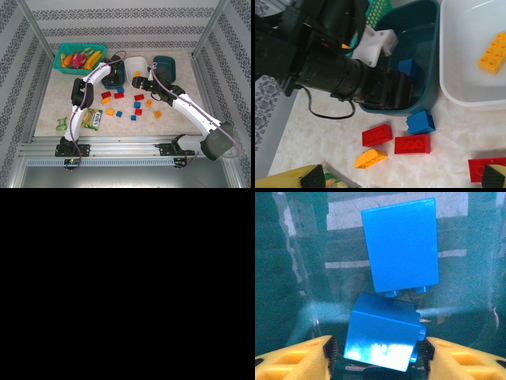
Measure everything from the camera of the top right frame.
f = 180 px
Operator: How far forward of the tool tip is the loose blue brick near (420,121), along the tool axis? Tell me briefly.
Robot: 20.4 centimetres in the pointing direction.
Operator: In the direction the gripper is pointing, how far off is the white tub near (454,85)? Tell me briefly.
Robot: Roughly 23.1 centimetres.
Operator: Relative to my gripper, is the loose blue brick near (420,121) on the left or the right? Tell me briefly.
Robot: Right, I think.
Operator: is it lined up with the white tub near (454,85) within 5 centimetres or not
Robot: no
